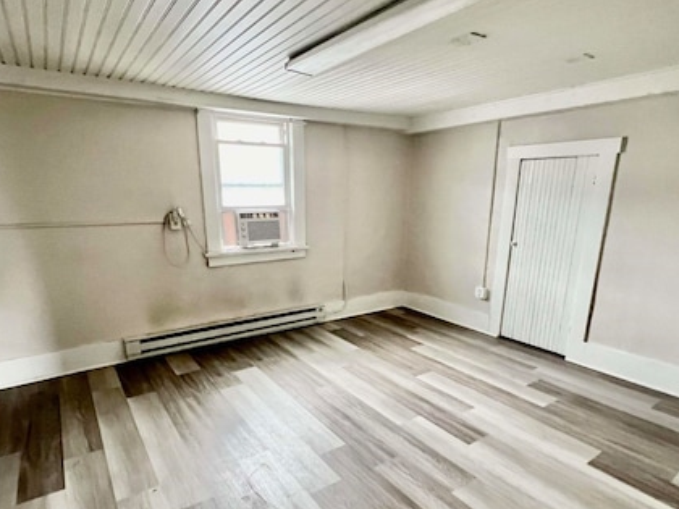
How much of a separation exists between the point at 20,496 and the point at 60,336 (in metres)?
1.62

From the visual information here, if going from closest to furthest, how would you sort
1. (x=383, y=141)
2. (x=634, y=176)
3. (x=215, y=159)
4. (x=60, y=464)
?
1. (x=60, y=464)
2. (x=634, y=176)
3. (x=215, y=159)
4. (x=383, y=141)

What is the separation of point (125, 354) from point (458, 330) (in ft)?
11.0

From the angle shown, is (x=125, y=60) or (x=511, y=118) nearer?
(x=125, y=60)

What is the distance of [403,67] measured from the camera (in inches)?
112

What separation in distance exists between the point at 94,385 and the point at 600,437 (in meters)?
3.62

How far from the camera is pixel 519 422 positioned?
2.50 metres

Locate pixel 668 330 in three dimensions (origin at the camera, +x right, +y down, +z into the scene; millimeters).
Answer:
(2501, 597, 2928)

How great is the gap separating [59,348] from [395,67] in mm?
3360

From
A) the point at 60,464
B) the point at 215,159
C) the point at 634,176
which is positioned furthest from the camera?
the point at 215,159

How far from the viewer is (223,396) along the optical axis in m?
2.83

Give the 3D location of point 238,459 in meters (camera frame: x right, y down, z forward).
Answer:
(-0.57, 1.18, 2.13)

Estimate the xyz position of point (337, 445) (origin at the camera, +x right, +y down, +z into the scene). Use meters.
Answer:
(-0.01, 1.16, 2.26)

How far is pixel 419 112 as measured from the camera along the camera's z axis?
4.51 meters

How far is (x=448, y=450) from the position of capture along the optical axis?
2211 mm

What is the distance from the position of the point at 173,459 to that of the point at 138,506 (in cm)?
35

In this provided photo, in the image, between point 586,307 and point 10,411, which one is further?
point 586,307

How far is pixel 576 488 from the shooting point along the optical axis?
1895 mm

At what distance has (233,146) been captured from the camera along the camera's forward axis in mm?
3985

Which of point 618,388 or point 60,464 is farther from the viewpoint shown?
point 618,388

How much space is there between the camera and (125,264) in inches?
137

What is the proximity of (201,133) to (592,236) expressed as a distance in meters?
3.50

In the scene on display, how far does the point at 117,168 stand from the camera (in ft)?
11.2
